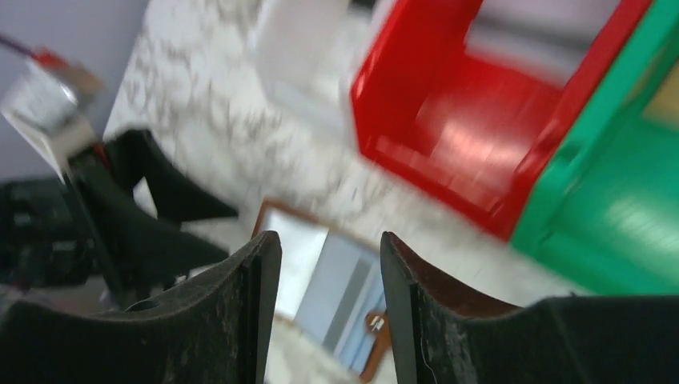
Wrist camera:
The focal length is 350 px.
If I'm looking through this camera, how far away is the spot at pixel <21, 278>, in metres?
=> 0.240
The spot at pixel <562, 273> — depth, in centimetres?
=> 18.6
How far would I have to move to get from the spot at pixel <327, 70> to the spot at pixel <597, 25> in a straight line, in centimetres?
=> 21.2
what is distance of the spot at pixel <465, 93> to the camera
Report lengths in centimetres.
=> 25.4
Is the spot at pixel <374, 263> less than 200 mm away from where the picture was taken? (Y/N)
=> N
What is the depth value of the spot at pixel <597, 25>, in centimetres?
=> 20.9
